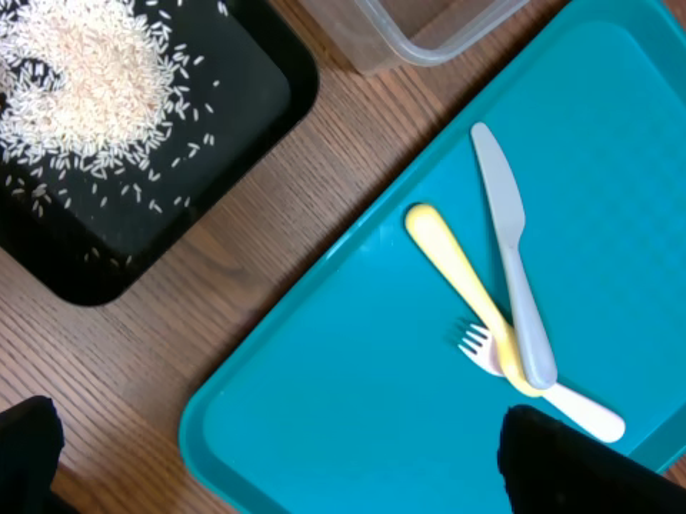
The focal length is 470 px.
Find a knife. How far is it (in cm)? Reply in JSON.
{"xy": [503, 197], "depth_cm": 29.7}
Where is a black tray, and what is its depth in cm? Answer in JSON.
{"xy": [259, 62], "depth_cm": 27.1}
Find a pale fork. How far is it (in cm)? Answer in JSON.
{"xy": [596, 419], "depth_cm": 33.5}
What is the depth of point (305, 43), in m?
0.27
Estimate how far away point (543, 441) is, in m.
0.08
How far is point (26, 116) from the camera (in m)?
0.26
